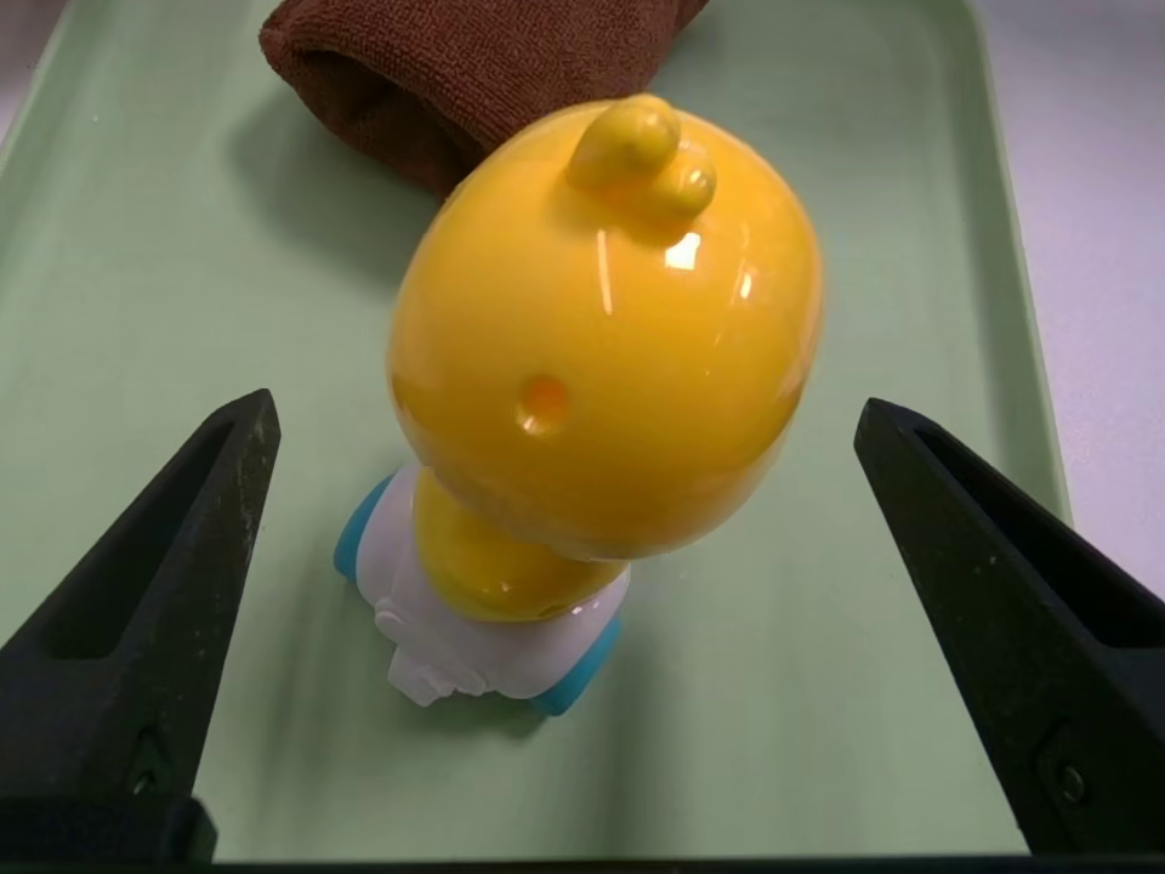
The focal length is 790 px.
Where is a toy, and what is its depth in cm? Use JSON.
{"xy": [604, 351], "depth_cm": 7.4}
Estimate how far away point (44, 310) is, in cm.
19.1
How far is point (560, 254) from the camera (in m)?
0.073
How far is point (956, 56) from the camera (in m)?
0.248
